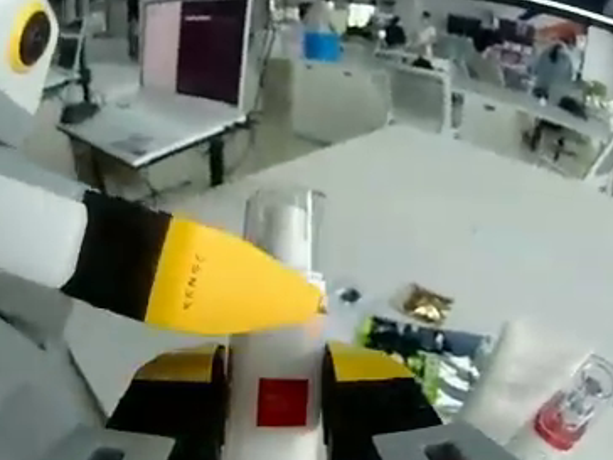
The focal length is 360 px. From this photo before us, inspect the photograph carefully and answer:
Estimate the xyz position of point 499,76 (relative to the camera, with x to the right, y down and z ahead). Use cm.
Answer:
(236.8, -174.8, 355.9)

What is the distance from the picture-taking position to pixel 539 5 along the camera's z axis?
3.22m

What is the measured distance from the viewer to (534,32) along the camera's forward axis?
3.43m

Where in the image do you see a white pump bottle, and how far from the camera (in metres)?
(275, 408), 0.094 metres

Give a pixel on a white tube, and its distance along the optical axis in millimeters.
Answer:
[499, 374], 179 millimeters

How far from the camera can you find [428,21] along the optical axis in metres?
4.06

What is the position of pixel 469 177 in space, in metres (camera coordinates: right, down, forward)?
(0.412, -0.122, 0.831)

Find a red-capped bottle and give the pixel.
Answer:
[565,403]

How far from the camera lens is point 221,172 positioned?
86.8 cm

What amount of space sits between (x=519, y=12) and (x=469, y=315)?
4914 millimetres

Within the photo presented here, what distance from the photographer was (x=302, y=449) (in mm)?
92

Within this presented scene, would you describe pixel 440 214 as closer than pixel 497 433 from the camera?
No

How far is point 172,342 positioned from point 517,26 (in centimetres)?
509.4

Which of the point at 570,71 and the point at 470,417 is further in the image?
the point at 570,71

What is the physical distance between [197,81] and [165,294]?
2.270 feet

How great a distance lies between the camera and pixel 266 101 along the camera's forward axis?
3442 millimetres

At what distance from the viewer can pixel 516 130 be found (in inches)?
81.48

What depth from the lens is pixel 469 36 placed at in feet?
12.71

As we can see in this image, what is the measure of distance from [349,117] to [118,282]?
9.007 ft

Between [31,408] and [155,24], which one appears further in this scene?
[155,24]
